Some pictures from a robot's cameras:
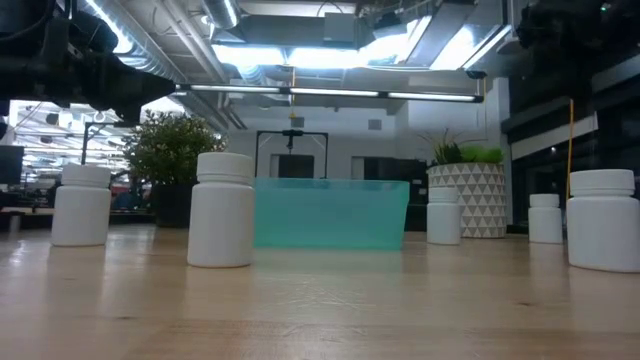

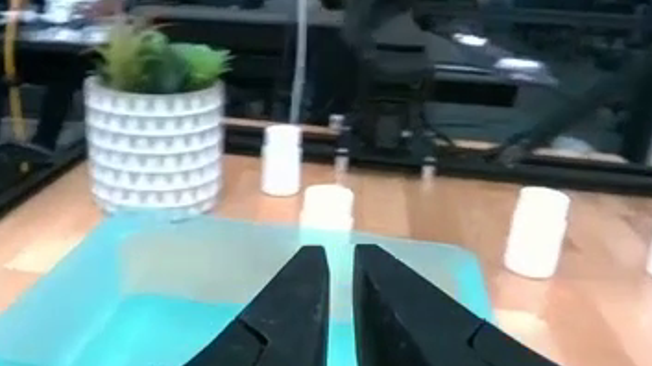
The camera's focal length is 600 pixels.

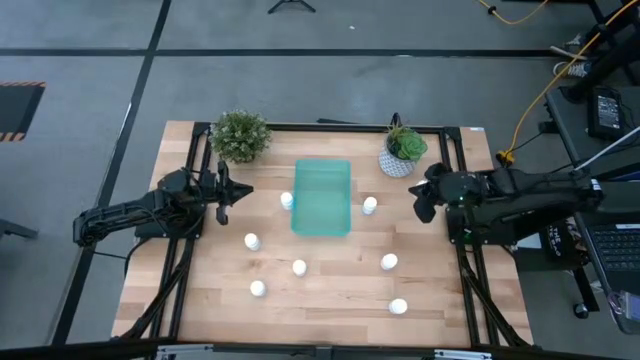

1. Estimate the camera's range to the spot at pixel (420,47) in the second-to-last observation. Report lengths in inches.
27.8 inches.
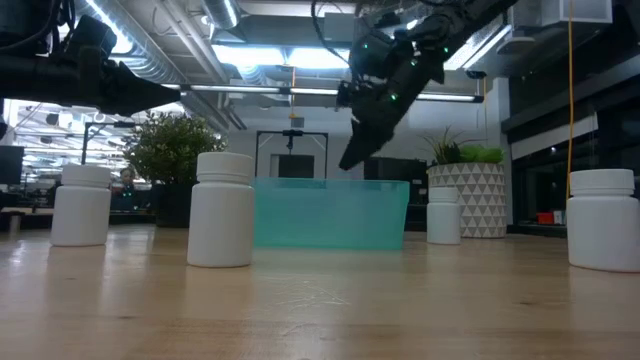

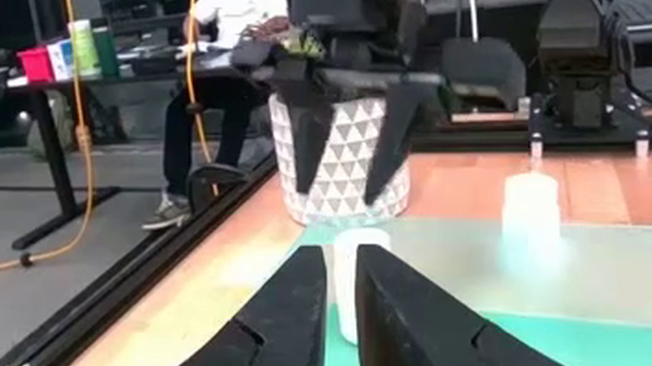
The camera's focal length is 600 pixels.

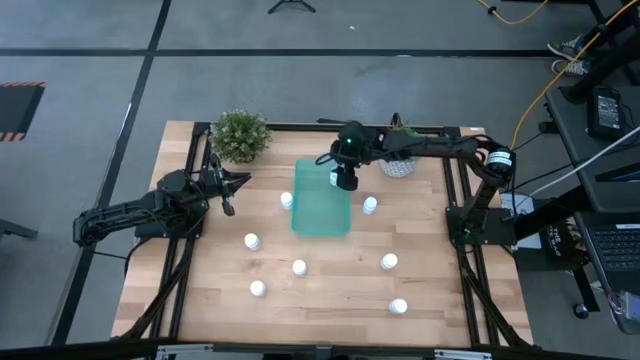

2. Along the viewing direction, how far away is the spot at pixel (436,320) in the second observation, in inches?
3.0 inches.
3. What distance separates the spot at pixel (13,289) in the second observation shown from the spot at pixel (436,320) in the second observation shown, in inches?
17.0 inches.
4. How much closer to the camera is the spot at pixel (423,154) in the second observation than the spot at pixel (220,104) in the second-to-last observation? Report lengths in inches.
60.7 inches.
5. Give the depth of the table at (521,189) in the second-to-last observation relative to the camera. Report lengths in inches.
18.0 inches.
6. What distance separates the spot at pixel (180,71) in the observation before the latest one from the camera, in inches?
83.3 inches.
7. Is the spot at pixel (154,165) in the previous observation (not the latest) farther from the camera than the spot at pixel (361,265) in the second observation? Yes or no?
Yes.
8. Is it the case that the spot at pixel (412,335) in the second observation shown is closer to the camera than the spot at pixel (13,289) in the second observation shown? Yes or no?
Yes.
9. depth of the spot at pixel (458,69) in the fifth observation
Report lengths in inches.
13.5 inches.
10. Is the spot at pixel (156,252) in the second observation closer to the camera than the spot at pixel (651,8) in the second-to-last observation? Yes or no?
Yes.
